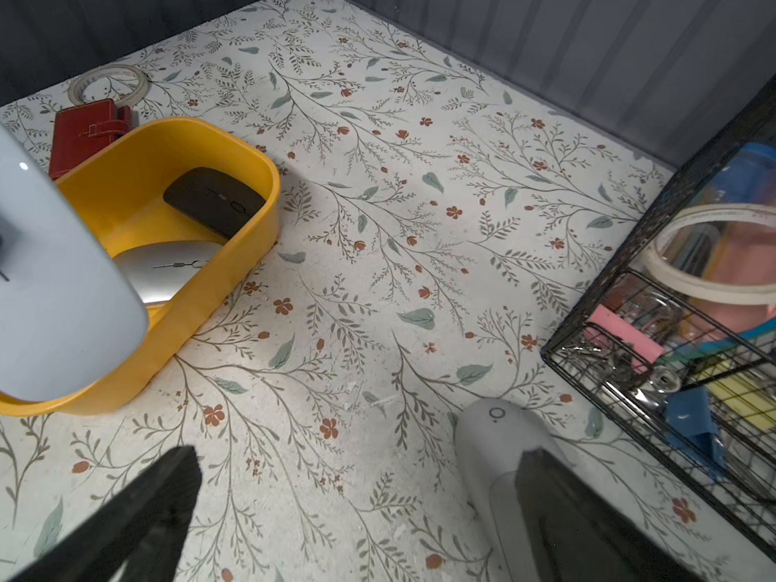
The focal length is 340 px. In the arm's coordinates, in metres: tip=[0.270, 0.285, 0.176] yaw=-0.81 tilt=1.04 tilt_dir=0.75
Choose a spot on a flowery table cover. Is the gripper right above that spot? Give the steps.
Flowery table cover: at (363, 289)
Going straight down, the gripper lands at: (354, 494)
Error right in the picture ≈ 0.005 m
Error up in the picture ≈ 0.151 m
Picture right, in the arm's axes = (cos(yaw), sin(yaw)) = (cos(-0.81), sin(-0.81)) = (0.689, -0.724)
Picture up, in the arm's axes = (-sin(yaw), cos(yaw)) = (0.724, 0.689)
Move = error right × picture right + error up × picture up = 0.005 × (0.689, -0.724) + 0.151 × (0.724, 0.689) = (0.113, 0.100) m
New position = tip + move = (0.270, 0.285) + (0.113, 0.100) = (0.383, 0.385) m
Distance to move = √(0.113² + 0.100²) = 0.151 m
Lined up (within 0.02 m)? 0.151 ≥ 0.02, so no
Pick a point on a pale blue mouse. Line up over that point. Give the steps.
Pale blue mouse: at (47, 289)
Going straight down, the gripper lands at: (354, 494)
Error right in the picture ≈ -0.119 m
Error up in the picture ≈ 0.054 m
Picture right, in the arm's axes = (cos(yaw), sin(yaw)) = (cos(-0.81), sin(-0.81)) = (0.689, -0.724)
Picture up, in the arm's axes = (-sin(yaw), cos(yaw)) = (0.724, 0.689)
Move = error right × picture right + error up × picture up = -0.119 × (0.689, -0.724) + 0.054 × (0.724, 0.689) = (-0.043, 0.123) m
New position = tip + move = (0.270, 0.285) + (-0.043, 0.123) = (0.227, 0.408) m
Distance to move = √((-0.043)² + 0.123²) = 0.130 m
Lined up before moving (within 0.02 m)? 0.130 ≥ 0.02, so no
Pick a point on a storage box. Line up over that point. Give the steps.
Storage box: at (226, 146)
Going straight down, the gripper lands at: (354, 494)
Error right in the picture ≈ -0.128 m
Error up in the picture ≈ 0.257 m
Picture right, in the arm's axes = (cos(yaw), sin(yaw)) = (cos(-0.81), sin(-0.81)) = (0.689, -0.724)
Picture up, in the arm's axes = (-sin(yaw), cos(yaw)) = (0.724, 0.689)
Move = error right × picture right + error up × picture up = -0.128 × (0.689, -0.724) + 0.257 × (0.724, 0.689) = (0.098, 0.270) m
New position = tip + move = (0.270, 0.285) + (0.098, 0.270) = (0.368, 0.555) m
Distance to move = √(0.098² + 0.270²) = 0.287 m
Lined up before moving (within 0.02 m)? 0.287 ≥ 0.02, so no
